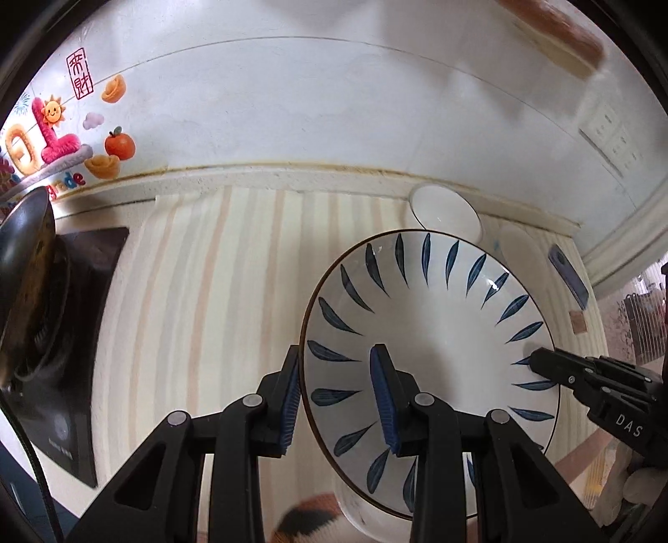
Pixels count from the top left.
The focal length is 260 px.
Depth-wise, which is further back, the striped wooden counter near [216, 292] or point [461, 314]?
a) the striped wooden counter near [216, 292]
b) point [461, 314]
a)
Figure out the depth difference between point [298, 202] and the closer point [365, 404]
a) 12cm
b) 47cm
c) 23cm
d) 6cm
c)
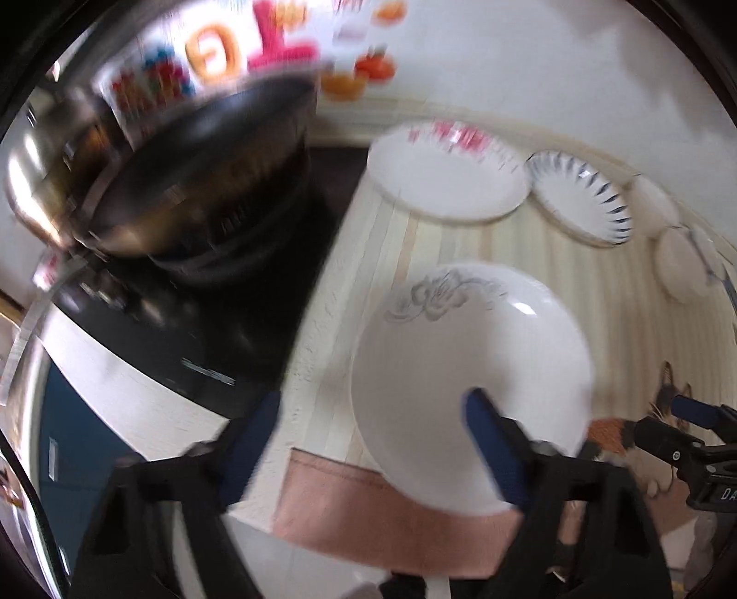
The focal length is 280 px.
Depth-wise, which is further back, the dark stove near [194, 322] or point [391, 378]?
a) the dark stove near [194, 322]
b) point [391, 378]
a)
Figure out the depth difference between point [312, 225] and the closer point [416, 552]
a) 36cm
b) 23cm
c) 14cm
c)
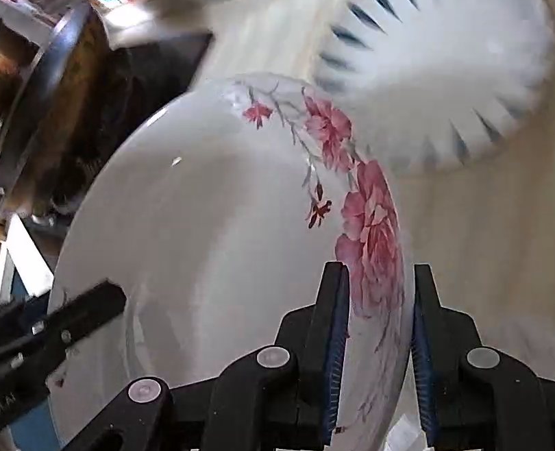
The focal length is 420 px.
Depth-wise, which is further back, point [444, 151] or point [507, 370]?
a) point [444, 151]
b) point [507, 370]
a)
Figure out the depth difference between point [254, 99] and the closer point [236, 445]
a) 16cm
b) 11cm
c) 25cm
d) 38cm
b)
